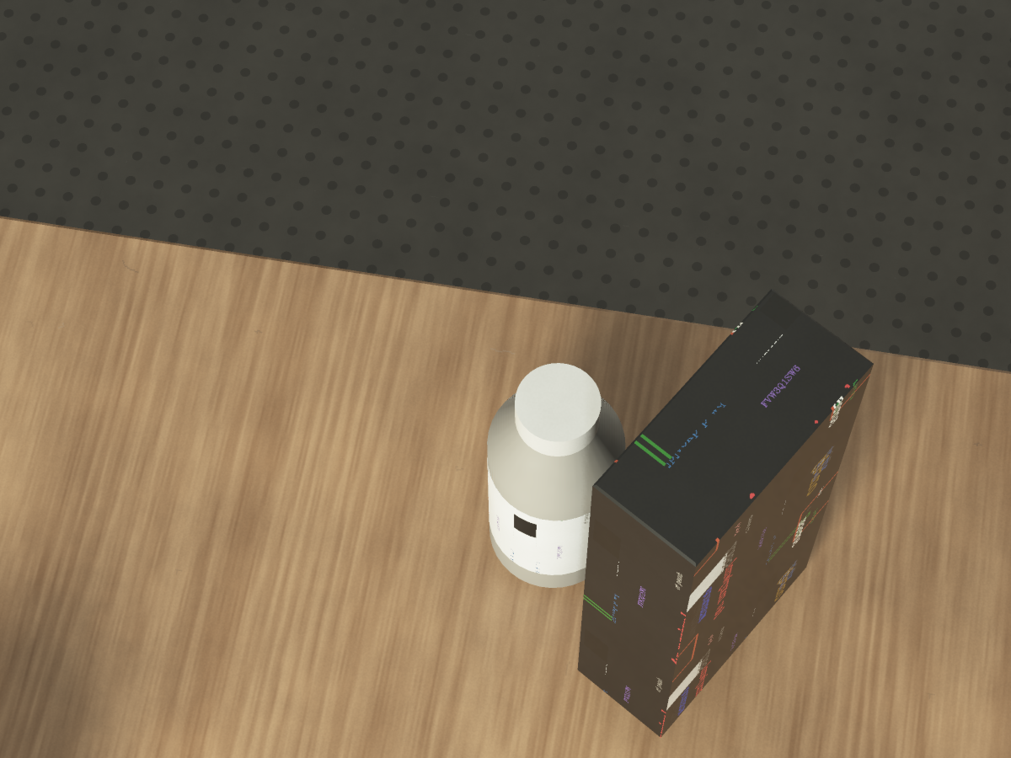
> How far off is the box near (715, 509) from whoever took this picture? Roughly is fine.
Approximately 72 centimeters
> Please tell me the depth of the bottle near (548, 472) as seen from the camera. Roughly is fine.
Approximately 82 centimeters
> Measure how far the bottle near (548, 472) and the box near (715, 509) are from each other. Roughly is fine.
Approximately 11 centimeters
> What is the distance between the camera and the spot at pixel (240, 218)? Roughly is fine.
Approximately 195 centimeters
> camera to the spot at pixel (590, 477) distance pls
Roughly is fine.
Approximately 83 centimeters
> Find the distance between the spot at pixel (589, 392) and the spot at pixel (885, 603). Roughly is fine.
Approximately 17 centimeters
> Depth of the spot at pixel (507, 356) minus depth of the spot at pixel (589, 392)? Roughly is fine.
Approximately 14 centimeters
